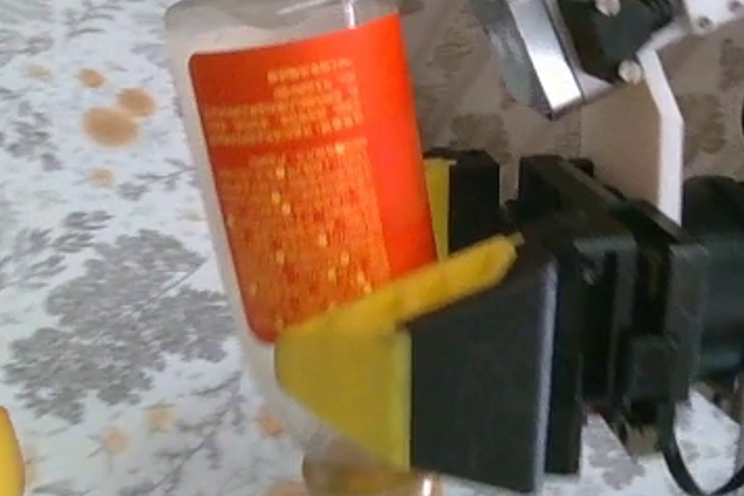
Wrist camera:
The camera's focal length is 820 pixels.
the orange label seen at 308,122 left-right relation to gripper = left
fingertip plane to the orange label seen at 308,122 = 3.8 in
